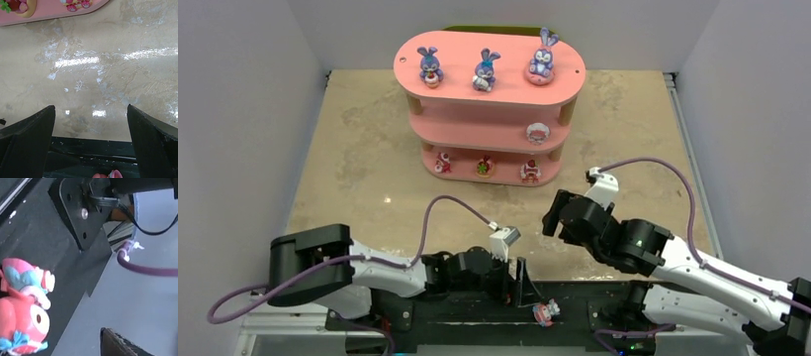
The real-world distance between pixel 121,340 and pixel 76,179 is approximately 18cm.
Taking pixel 121,340 as the reference, pixel 100,309 is farther away by 21cm.
In camera coordinates, pixel 160,183 has a depth of 30cm.
Pixel 32,332 sits 18cm from the camera.
The estimated depth of pixel 134,279 from the camera is 41cm.
